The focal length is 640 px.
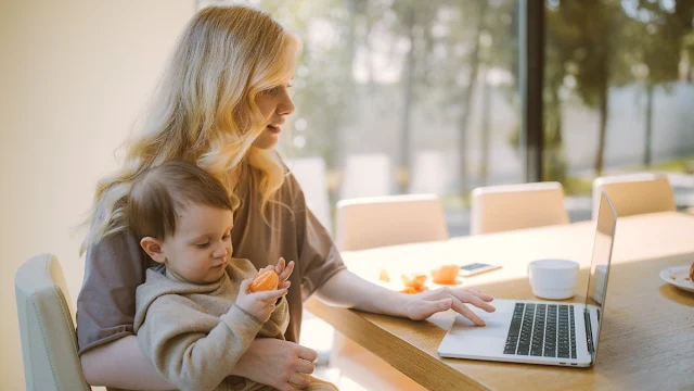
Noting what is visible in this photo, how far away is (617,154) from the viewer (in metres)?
4.76

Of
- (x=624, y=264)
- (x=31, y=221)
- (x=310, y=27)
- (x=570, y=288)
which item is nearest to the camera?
(x=570, y=288)

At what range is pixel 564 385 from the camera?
1.08 metres

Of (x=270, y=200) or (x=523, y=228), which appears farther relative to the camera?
(x=523, y=228)

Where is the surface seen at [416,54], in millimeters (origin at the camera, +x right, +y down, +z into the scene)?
(466, -935, 4254)

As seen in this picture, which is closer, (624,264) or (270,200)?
(270,200)

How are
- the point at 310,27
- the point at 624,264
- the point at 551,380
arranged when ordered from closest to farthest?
1. the point at 551,380
2. the point at 624,264
3. the point at 310,27

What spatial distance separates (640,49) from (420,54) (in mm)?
1682

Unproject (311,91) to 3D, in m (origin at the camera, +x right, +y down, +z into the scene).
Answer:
(-0.22, -0.64, 3.94)

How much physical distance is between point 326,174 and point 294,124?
394 millimetres

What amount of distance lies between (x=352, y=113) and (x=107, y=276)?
2.99 meters

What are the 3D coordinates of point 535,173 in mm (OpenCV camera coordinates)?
(1392, -164, 4727)

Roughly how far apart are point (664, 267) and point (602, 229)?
2.52ft

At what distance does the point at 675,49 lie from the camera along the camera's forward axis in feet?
15.1

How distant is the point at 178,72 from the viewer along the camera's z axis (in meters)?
1.44

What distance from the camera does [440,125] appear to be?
437 cm

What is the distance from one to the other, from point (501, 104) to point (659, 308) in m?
3.23

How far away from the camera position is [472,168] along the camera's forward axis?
452cm

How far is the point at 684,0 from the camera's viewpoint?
455 centimetres

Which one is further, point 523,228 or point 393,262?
point 523,228

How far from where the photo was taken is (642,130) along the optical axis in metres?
4.73

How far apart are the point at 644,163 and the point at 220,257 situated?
4.30 m

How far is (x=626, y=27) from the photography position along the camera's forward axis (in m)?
4.61
